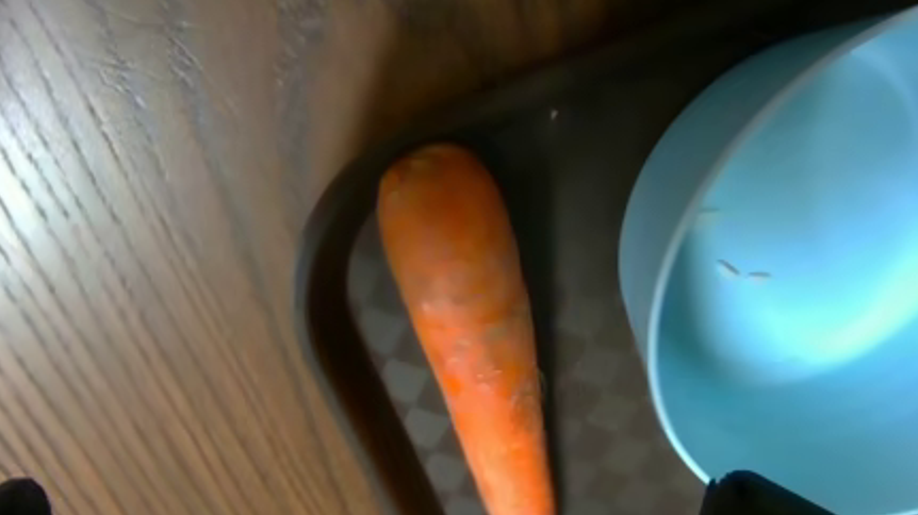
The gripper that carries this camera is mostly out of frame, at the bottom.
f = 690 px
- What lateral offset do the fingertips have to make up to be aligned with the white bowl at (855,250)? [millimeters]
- Right 129 mm.
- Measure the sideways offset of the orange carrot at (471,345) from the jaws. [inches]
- Right 0.9 in.
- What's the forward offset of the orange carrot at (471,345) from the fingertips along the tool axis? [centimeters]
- About 7.3 cm.
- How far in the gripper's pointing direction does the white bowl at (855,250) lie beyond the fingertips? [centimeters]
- About 9.8 cm.
